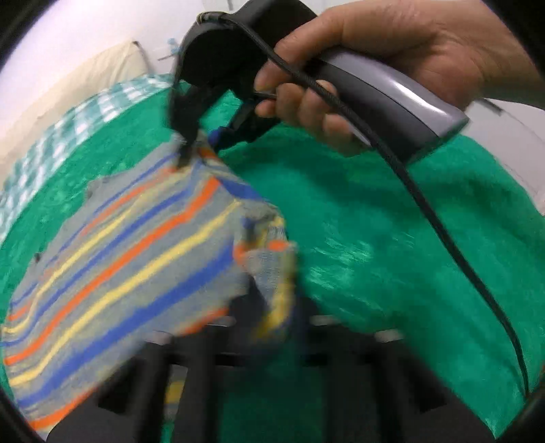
viewer distance to the small knitted garment at pixel (129, 252) (centimeters): 13.8
sensor-to-spot at pixel (213, 279) distance (centimeters): 11.9
Distance (the small knitted garment at pixel (129, 252), the green bedspread at pixel (392, 218)) (centimeters): 19.8
the spot at pixel (443, 268)-the green bedspread at pixel (392, 218) closer to camera: spot at pixel (443, 268)
which nearer the spot at pixel (205, 344) or the spot at pixel (266, 140): spot at pixel (205, 344)
